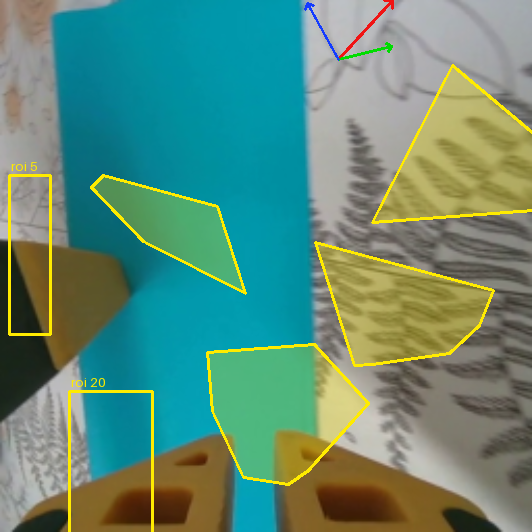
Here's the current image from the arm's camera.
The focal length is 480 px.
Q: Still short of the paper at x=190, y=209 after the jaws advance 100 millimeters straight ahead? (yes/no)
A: no
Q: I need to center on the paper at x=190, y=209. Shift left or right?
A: Confirmed: left.
